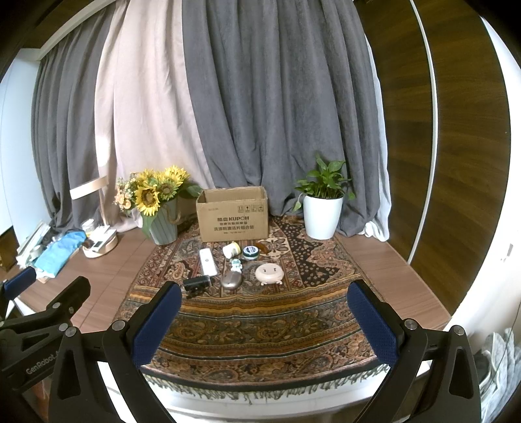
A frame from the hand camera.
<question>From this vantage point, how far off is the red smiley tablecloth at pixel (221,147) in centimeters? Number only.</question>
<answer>No red smiley tablecloth in this image.</answer>
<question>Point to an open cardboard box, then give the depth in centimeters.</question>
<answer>(233,216), 63.0 centimetres</answer>
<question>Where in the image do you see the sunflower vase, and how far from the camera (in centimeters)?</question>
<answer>(163,225), 61.9 centimetres</answer>
